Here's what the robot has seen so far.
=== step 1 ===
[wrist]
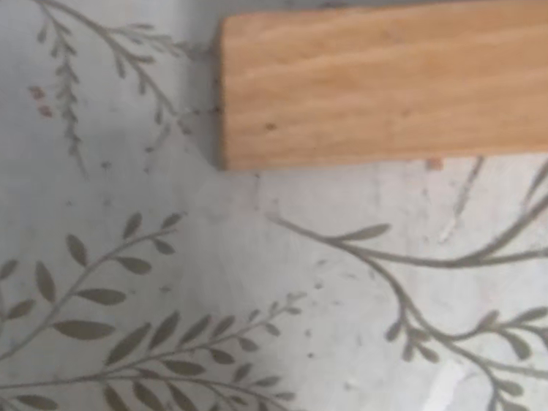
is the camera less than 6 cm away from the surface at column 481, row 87 no
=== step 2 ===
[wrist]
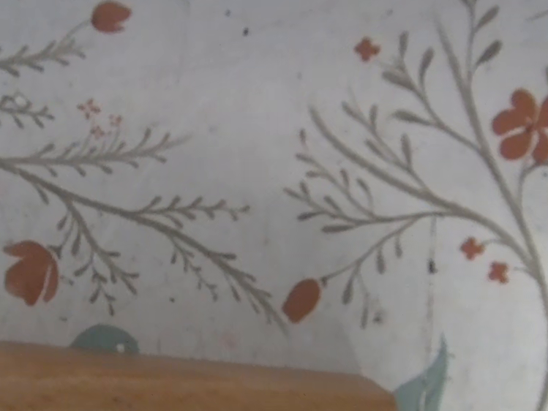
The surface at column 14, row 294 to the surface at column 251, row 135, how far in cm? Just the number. 5.4
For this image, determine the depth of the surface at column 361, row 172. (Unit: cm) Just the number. 10.3
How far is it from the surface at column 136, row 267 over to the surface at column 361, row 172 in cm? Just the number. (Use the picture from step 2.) 4.6
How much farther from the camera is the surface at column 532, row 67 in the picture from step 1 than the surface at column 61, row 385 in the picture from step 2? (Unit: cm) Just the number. 3.2
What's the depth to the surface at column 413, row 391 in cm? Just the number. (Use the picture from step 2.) 10.2
